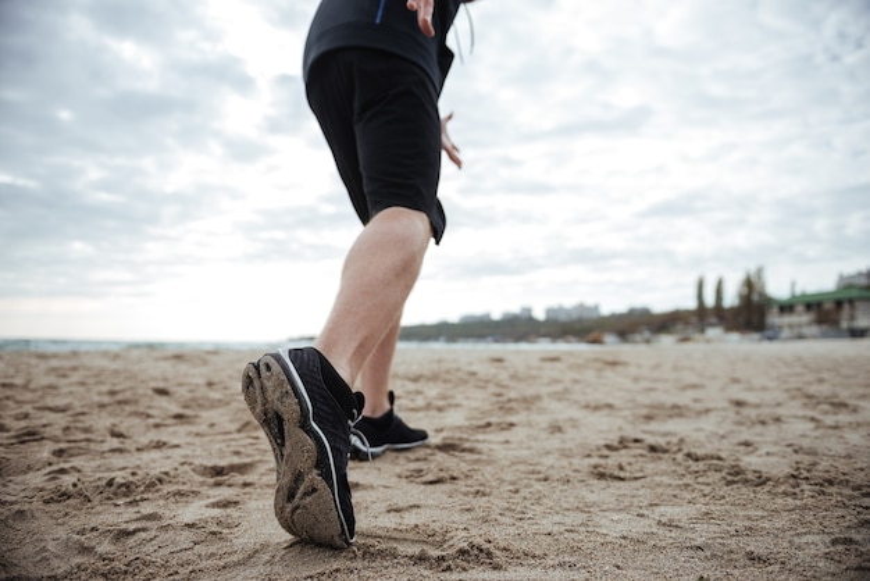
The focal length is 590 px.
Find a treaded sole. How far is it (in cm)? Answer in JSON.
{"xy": [292, 455], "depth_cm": 81.1}
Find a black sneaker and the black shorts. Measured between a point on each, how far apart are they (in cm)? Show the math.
Black sneaker: at (306, 441), depth ≈ 81.0 cm
Black shorts: at (381, 129), depth ≈ 99.9 cm
Difference in the image plane ≈ 48.5 cm
Depth difference = 99.9 − 81.0 = 18.9 cm
Straight-line distance = √(difference in the image plane² + depth difference²) = √(48.5² + 18.9²) = 52.1 cm
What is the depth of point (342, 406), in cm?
86.5
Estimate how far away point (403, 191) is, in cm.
99.2
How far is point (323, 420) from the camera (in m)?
0.831
